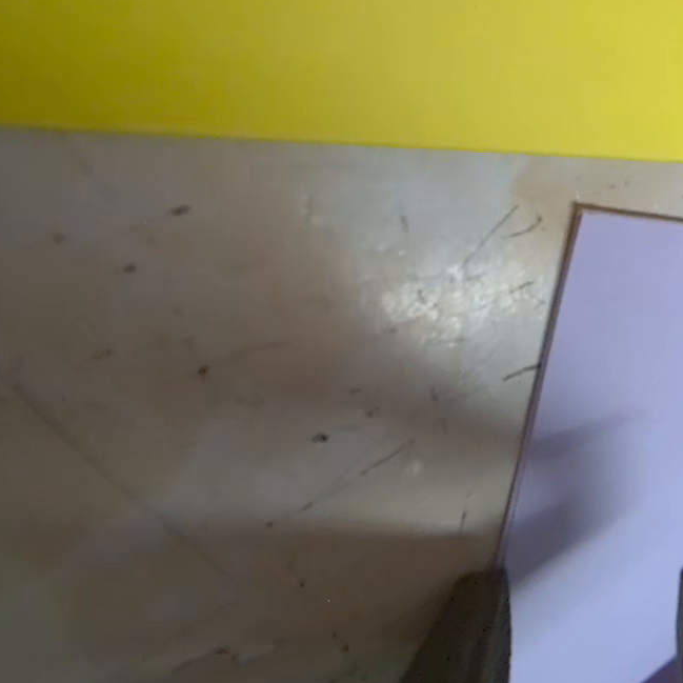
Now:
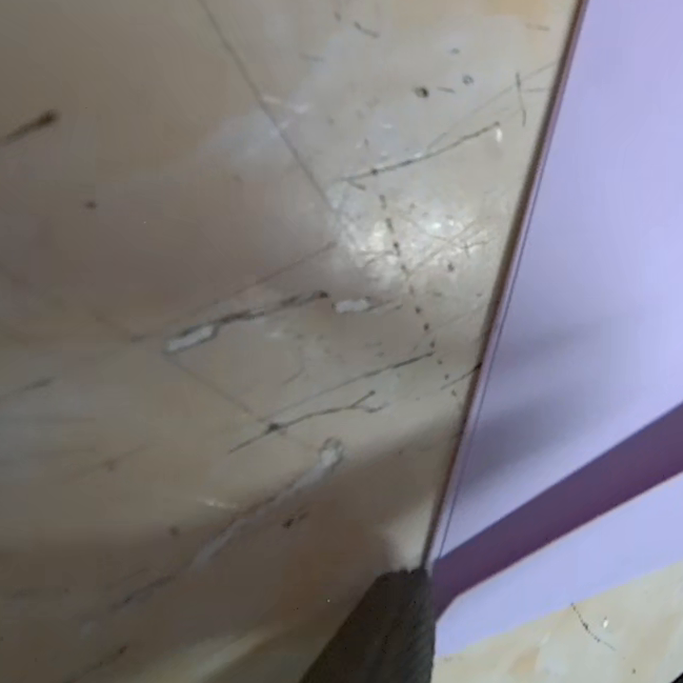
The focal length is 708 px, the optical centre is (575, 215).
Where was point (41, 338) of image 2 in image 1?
out of view
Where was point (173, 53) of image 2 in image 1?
[30, 481]
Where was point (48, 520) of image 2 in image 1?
out of view
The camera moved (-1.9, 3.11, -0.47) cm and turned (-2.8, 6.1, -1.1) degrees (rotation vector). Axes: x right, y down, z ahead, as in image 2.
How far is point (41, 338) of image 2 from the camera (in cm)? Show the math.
Match in image 1: out of view, so can't triangulate
Depth ≈ 6.2 cm
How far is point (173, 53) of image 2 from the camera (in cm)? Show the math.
Match in image 1: (30, 481)
Lens distortion: small, but non-square pixels can throw off triangulation
Depth ≈ 6.2 cm
